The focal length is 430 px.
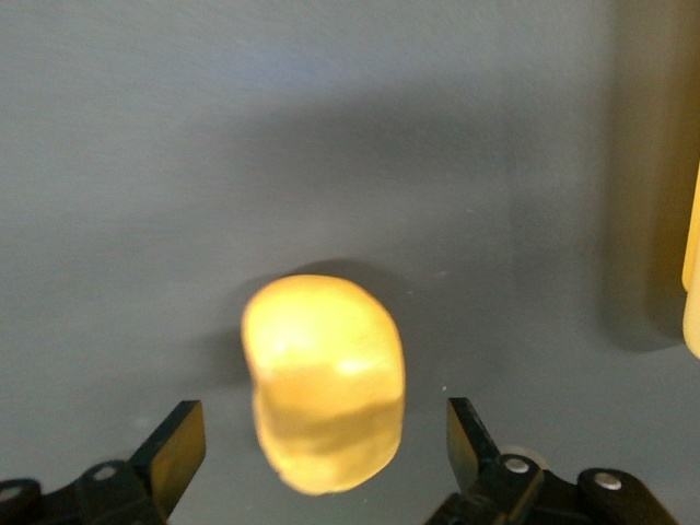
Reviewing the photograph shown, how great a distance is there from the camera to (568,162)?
0.542 feet

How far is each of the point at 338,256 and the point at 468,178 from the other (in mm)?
59

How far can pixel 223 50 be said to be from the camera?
0.136m

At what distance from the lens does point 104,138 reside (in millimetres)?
143

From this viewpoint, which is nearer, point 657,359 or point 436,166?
point 436,166

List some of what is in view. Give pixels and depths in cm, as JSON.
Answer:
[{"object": "orange-yellow potato", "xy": [323, 383], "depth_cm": 14.6}]

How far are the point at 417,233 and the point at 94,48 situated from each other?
0.126 meters

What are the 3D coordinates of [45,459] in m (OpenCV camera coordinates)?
(-0.145, 0.091, 0.198)

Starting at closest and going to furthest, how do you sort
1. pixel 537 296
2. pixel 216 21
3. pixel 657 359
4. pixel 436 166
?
1. pixel 216 21
2. pixel 436 166
3. pixel 537 296
4. pixel 657 359

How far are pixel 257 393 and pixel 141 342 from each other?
5.9cm

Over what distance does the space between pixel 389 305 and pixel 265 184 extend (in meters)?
0.073

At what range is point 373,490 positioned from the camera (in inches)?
9.17

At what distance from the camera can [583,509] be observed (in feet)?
0.315

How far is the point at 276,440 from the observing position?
15.6 centimetres

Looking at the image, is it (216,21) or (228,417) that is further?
(228,417)

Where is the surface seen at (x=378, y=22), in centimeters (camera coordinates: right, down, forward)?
(0.8, -8.0, 13.8)

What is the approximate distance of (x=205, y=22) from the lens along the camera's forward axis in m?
0.132

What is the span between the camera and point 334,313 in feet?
0.486
